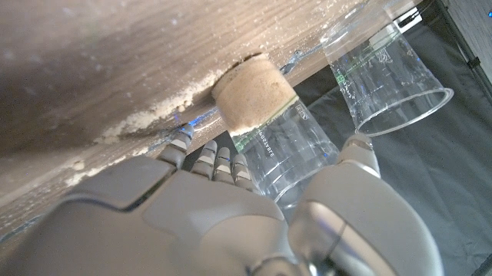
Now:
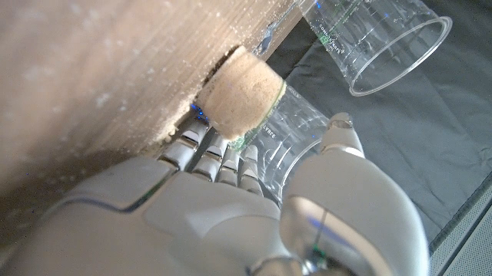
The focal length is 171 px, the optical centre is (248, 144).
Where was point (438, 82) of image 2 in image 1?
[429, 164]
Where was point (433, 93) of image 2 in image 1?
[425, 172]
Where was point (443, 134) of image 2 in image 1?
[431, 215]
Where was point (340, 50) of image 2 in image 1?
[351, 96]
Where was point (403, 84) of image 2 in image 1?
[397, 156]
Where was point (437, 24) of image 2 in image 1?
[441, 93]
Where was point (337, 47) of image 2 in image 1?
[349, 92]
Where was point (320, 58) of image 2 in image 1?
[327, 110]
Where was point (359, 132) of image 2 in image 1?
hidden
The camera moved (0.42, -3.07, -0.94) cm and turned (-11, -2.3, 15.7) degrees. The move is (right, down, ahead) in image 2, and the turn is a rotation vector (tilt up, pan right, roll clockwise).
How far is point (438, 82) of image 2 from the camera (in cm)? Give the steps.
In image 1: (429, 164)
Lens distortion: small
Without the rotation = (429, 164) rotated by (11, 2.3, -15.7) degrees = (443, 77)
Disparity in x = 443 - 438 = 5 px, too small to triangulate
Estimated depth ≈ 53.1 cm
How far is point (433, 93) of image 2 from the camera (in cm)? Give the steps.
In image 1: (425, 172)
Lens distortion: small
Without the rotation = (425, 172) rotated by (11, 2.3, -15.7) degrees = (439, 87)
Disparity in x = 439 - 433 = 6 px, too small to triangulate
Estimated depth ≈ 53.2 cm
